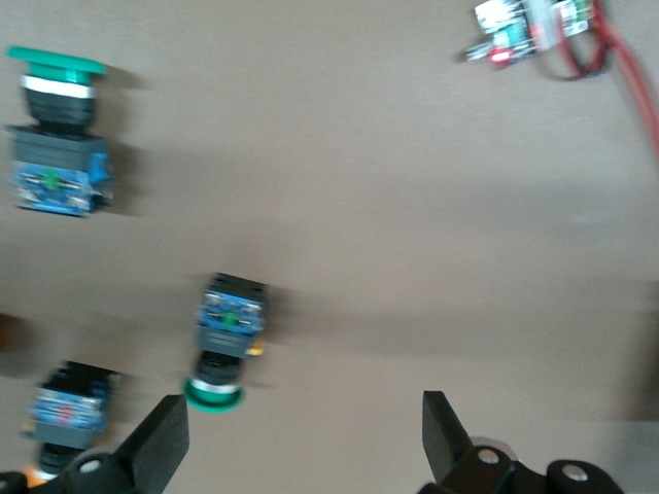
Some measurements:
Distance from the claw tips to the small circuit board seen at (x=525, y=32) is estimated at twenty-two centimetres.
